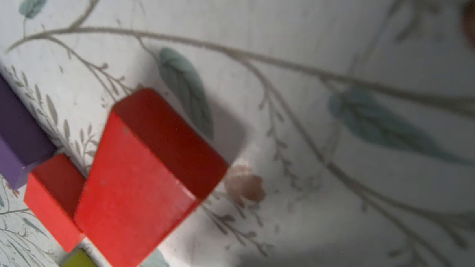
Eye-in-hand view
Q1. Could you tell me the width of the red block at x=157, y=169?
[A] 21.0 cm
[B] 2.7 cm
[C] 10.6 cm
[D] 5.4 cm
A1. B

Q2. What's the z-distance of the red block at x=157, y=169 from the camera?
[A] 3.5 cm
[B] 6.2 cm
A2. B

